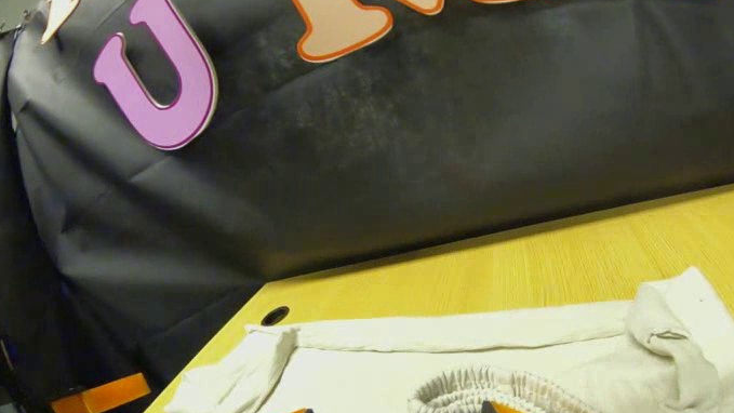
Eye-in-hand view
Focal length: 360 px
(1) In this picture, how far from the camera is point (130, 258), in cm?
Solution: Roughly 59.5 cm.
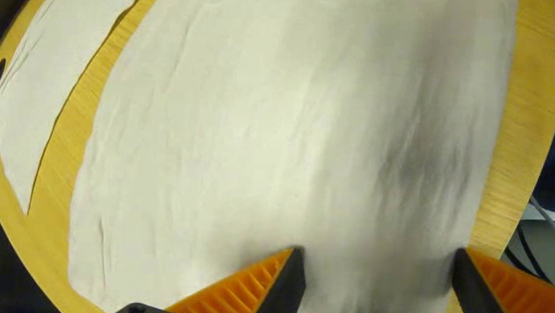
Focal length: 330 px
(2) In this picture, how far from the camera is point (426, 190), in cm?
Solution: Roughly 13.5 cm.
